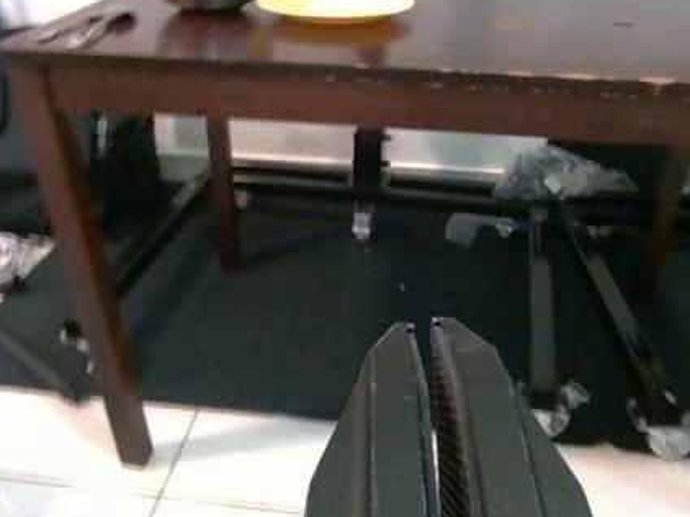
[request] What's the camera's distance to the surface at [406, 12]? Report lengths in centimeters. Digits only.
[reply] 84.6
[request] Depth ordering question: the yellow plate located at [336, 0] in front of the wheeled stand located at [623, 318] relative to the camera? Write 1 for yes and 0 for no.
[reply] 1
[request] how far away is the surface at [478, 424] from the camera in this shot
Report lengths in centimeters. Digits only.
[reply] 7.4
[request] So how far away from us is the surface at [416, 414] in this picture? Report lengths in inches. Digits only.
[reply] 3.2
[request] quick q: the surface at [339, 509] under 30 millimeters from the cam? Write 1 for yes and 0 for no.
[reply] 0
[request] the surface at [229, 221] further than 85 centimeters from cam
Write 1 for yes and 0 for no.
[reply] 1
